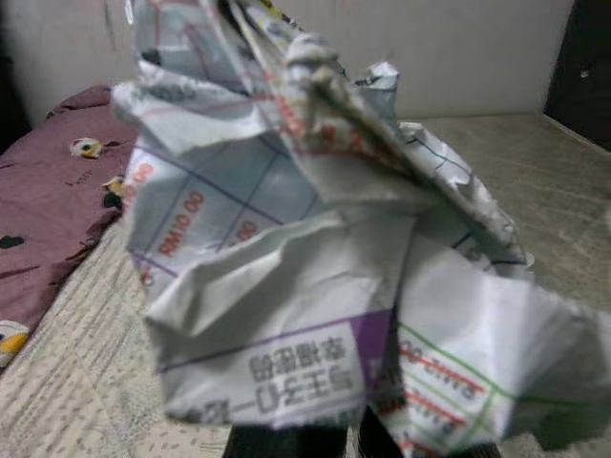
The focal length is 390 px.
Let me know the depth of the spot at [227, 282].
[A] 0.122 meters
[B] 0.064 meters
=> B
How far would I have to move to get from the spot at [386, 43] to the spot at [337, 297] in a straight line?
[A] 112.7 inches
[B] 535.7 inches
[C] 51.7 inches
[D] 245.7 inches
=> C
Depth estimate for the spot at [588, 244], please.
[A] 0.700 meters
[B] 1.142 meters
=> A
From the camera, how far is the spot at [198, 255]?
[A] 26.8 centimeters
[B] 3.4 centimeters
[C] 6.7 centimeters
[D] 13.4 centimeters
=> C
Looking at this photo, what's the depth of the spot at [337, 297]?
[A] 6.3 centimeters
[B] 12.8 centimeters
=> A
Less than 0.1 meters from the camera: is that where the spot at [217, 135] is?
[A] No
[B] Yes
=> B
